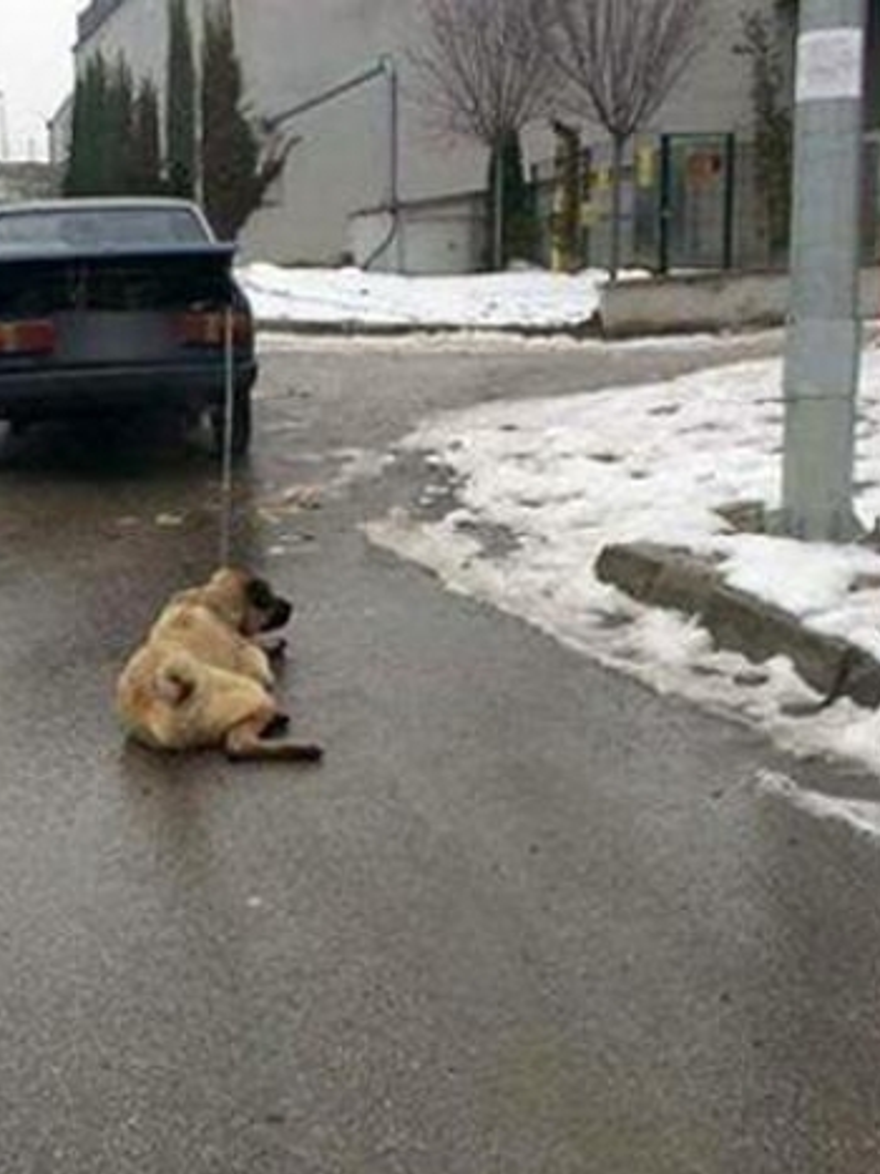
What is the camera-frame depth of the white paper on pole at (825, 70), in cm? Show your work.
Opposite edges: (828, 29), (828, 100)
Real span across the view ≈ 28.5 cm
Span in the image = 100 - 29 = 71 px
Focal length ≈ 2040 px
Distance = focal length * real span / span in the image = 2040 * 28.5 / 71 = 818.9 cm
